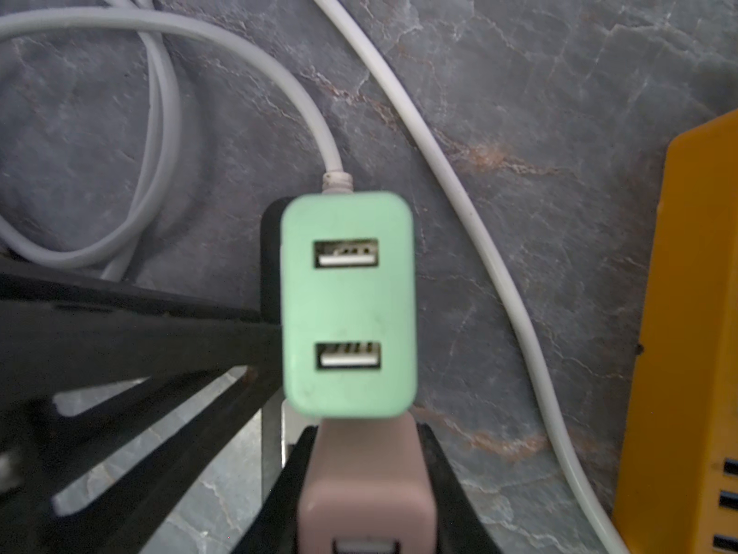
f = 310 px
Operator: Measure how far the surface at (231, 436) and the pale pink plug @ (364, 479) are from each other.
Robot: ~49 millimeters
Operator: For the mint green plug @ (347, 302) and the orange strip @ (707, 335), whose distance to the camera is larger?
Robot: the orange strip
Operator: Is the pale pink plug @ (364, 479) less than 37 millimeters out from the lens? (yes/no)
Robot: no
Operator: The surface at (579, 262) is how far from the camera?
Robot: ~132 millimeters
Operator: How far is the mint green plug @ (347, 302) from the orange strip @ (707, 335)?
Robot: ~124 millimeters
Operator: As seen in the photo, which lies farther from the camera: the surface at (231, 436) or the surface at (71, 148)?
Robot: the surface at (71, 148)
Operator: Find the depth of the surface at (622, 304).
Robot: ~131 millimeters
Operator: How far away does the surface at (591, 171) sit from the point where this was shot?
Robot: ~132 millimeters
